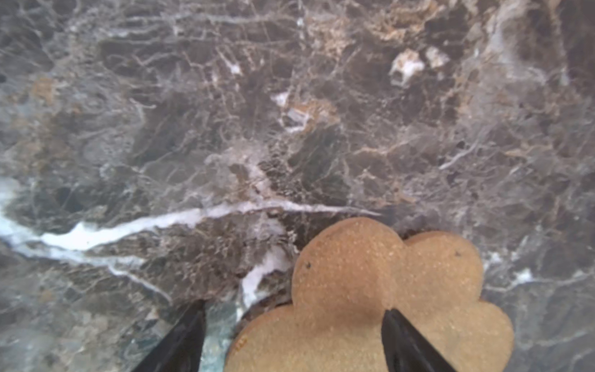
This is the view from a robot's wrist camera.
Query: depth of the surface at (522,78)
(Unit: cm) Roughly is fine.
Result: Approximately 12 cm.
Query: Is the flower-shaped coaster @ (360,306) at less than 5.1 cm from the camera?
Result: Nope.
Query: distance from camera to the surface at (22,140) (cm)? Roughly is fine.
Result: Around 9 cm.
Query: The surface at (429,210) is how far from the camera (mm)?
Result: It's 113 mm away.
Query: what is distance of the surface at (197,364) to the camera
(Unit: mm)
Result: Roughly 88 mm from the viewpoint.
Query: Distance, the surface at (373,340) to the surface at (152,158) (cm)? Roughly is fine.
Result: roughly 11 cm
